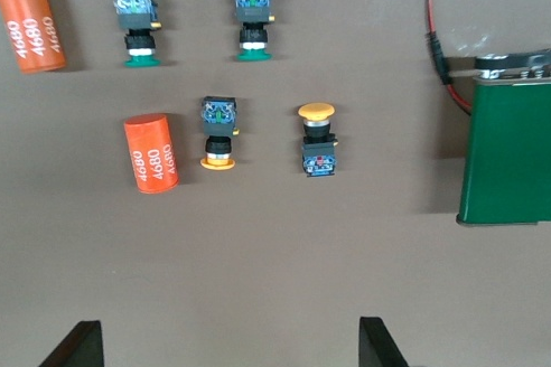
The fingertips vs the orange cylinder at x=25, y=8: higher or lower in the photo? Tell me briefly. In the photo, the fingertips appear lower than the orange cylinder at x=25, y=8.
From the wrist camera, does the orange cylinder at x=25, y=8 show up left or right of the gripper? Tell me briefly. Left for the orange cylinder at x=25, y=8.
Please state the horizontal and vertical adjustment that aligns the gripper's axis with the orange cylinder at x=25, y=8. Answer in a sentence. The gripper should go 219 mm left and 191 mm up.
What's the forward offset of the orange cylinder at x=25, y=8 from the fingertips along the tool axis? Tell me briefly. 270 mm more.
